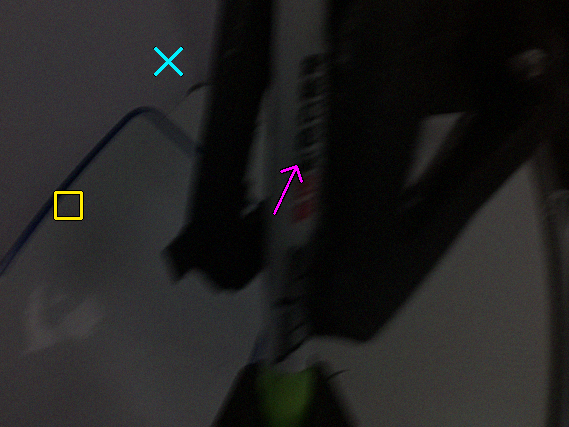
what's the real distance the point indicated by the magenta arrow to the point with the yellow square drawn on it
About 8.7 inches apart.
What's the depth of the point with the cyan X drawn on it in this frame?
28.9 inches.
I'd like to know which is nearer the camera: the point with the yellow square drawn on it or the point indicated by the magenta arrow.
Closer: the point indicated by the magenta arrow
